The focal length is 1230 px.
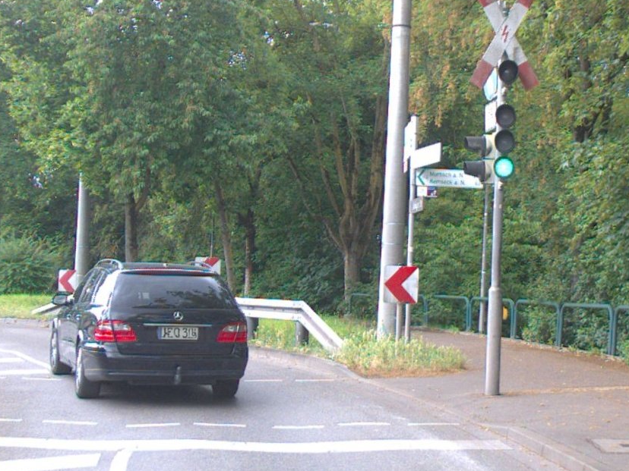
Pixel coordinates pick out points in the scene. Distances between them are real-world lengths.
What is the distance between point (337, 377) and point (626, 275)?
7.72m

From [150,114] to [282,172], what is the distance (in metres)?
14.5

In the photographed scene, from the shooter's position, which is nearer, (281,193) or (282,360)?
(282,360)

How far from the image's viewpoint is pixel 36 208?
2285 inches

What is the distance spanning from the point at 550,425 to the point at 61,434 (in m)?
4.42

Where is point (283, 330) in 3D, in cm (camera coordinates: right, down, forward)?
(-56, 166, 2259)

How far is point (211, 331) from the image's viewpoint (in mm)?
12781

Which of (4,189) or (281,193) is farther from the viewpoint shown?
(4,189)

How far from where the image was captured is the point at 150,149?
2796 cm

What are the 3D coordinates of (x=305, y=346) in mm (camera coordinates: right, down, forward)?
(-139, 1640, 19081)

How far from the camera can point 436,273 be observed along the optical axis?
32.1 metres

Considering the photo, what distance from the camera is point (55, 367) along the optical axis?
17.2m

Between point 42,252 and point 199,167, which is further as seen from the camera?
point 42,252

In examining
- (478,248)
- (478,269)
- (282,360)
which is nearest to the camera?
(282,360)

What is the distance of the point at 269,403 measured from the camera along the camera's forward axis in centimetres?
1353

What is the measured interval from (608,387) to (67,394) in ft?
20.6

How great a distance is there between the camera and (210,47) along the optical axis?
1111 inches

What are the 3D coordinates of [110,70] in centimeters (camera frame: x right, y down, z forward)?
(-444, -344, 2725)

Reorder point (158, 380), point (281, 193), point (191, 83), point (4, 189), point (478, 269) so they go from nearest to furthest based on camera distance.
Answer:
point (158, 380)
point (191, 83)
point (478, 269)
point (281, 193)
point (4, 189)

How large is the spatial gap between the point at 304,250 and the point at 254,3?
528 inches

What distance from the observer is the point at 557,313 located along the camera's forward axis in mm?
24393

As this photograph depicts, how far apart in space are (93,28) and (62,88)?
3559 mm

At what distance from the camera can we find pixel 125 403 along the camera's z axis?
13321 millimetres
